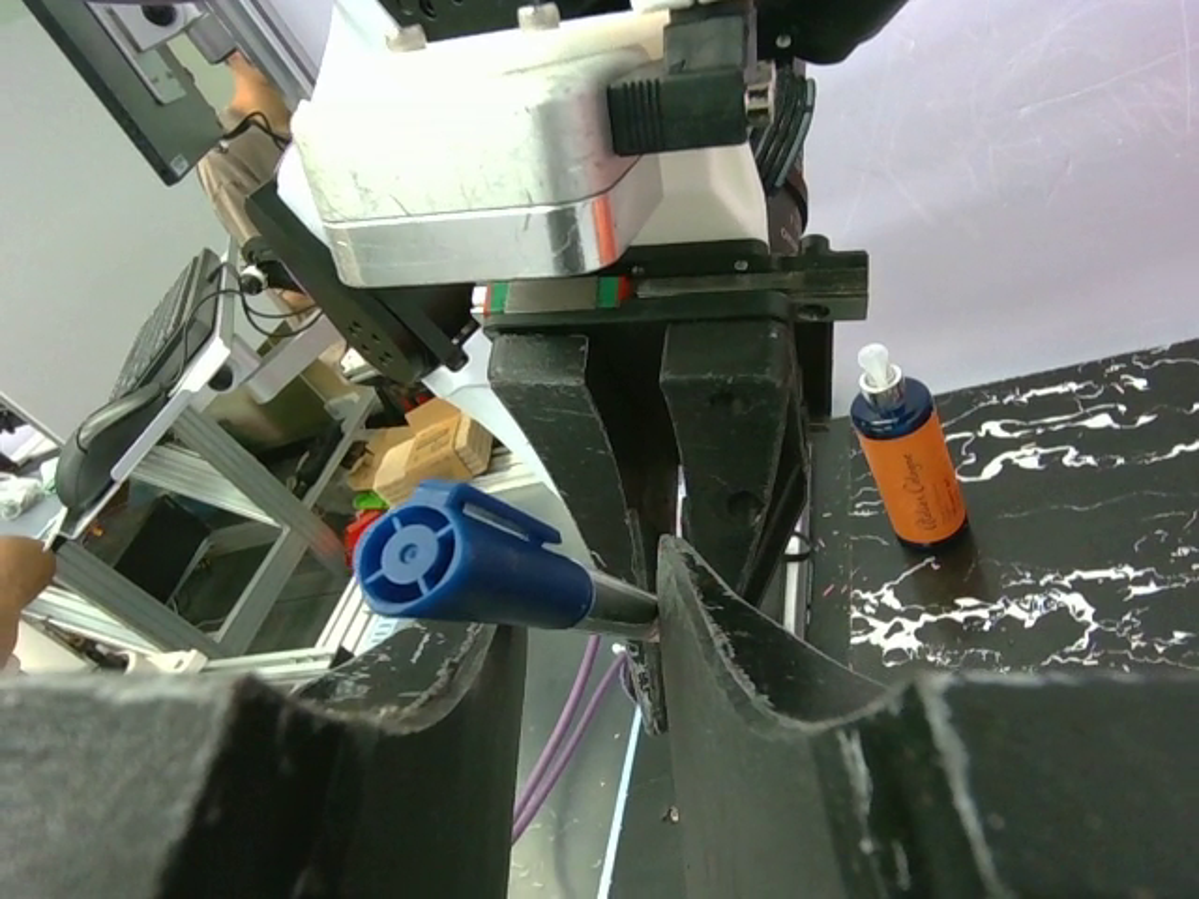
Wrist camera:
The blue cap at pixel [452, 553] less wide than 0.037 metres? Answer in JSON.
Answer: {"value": true}
